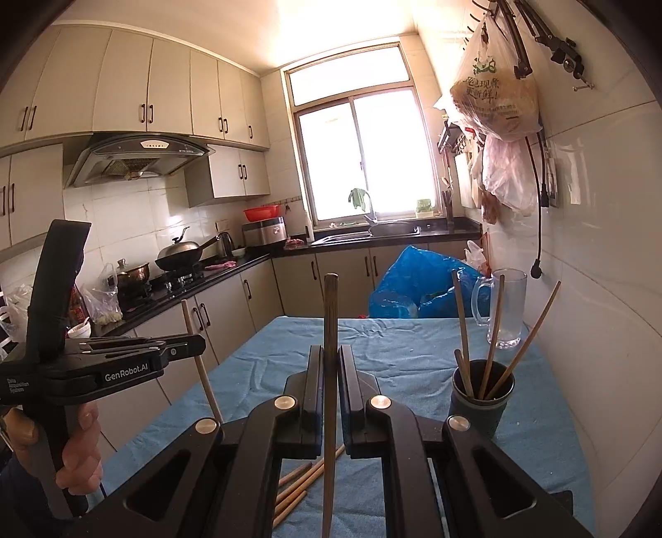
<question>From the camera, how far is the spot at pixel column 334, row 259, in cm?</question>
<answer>About 165 cm from the camera.</answer>
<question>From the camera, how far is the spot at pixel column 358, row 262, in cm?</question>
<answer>About 160 cm from the camera.</answer>
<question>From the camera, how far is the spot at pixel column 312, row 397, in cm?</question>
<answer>About 8 cm from the camera.</answer>
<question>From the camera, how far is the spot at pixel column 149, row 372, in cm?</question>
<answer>About 12 cm from the camera.</answer>
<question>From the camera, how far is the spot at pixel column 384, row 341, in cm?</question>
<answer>About 55 cm from the camera.</answer>
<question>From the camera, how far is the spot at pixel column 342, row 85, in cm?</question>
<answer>About 176 cm from the camera.</answer>
